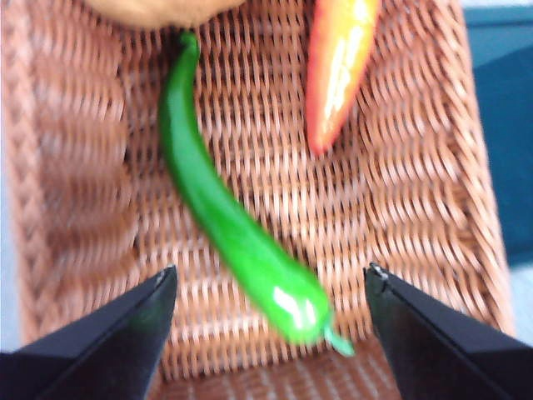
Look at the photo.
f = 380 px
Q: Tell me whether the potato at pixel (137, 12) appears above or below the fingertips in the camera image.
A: Above.
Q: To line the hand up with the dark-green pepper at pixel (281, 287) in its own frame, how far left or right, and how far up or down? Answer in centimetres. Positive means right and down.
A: [0.4, 2.8]
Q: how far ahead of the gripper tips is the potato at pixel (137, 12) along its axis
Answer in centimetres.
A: 9.1
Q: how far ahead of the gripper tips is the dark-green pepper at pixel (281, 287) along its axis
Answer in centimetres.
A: 3.6
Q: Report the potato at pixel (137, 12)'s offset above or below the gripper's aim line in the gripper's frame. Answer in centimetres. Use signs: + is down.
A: -9.3
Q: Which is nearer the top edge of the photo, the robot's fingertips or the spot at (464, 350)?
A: The robot's fingertips.
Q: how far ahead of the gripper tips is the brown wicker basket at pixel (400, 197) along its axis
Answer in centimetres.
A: 8.2
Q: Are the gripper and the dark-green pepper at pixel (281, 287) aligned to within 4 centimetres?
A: Yes.
